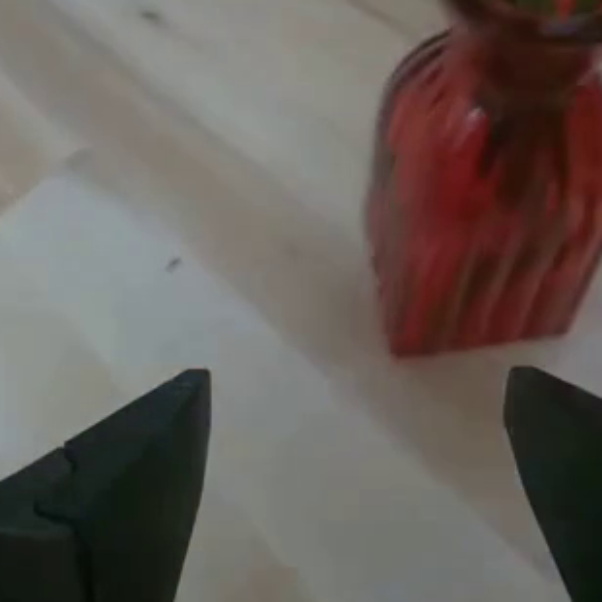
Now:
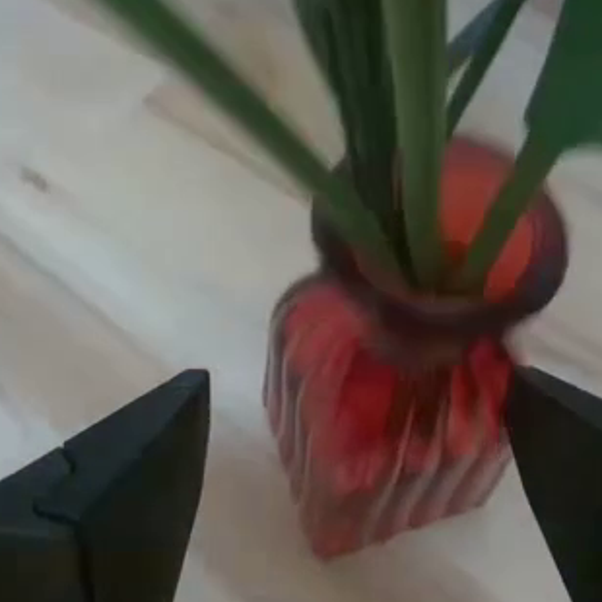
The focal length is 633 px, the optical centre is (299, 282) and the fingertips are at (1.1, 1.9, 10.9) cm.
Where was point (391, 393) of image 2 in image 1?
[485, 150]
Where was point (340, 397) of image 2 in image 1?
[437, 167]
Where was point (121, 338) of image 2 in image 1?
[230, 154]
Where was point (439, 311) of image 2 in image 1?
[559, 26]
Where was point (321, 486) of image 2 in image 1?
[407, 277]
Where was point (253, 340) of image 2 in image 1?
[351, 155]
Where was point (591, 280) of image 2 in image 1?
out of view
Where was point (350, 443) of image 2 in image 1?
[440, 221]
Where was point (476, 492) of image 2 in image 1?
[557, 310]
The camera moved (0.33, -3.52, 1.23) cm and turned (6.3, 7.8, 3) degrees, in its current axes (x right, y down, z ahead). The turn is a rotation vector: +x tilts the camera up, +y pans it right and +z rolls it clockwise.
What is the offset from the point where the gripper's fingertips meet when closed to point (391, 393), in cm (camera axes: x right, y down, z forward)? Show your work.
In image 1: (485, 150)
Lens distortion: small
With the camera's turn undone = (485, 150) rotated by (-6.3, -7.8, -3) degrees = (387, 217)
Parallax in y = 217 - 393 = -176 px
Pixels from centre = 217 - 282 = -65 px
Depth = (focal length * move down - pixels from centre * move ahead) / parallax = (633 * (-3.52) - (-65) * 1.23) / (-176) = (-2228.16 - (-79.95)) / (-176) = -2148.21 / (-176) = 12.2 cm
Right of the camera = (x - centre x) * depth / focal length = (391 - 299) * 12.2 / 633 = 1.8 cm
Down from the camera = (y - centre y) * depth / focal length = (393 - 282) * 12.2 / 633 = 2.1 cm
Offset = (right, down, depth) - fingertips = (1.8, 2.1, 12.2) - (1.1, 1.9, 10.9) = (0.7, 0.2, 1.3) cm
Between the fingers? maybe
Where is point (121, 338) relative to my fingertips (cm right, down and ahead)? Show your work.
In image 1: (230, 154)
Lens distortion: small
With the camera's turn undone = (230, 154) rotated by (-6.3, -7.8, -3) degrees = (138, 229)
Parallax in y = 229 - 338 = -109 px
Pixels from centre = 229 - 282 = -53 px
Depth = (focal length * move down - pixels from centre * move ahead) / parallax = (633 * (-3.52) - (-53) * 1.23) / (-109) = (-2228.16 - (-65.19)) / (-109) = -2162.97 / (-109) = 19.8 cm
Right of the camera = (x - centre x) * depth / focal length = (121 - 299) * 19.8 / 633 = -5.6 cm
Down from the camera = (y - centre y) * depth / focal length = (338 - 282) * 19.8 / 633 = 1.8 cm
Offset = (right, down, depth) - fingertips = (-5.6, 1.8, 19.8) - (1.1, 1.9, 10.9) = (-6.7, -0.1, 8.9) cm
Between the fingers? no
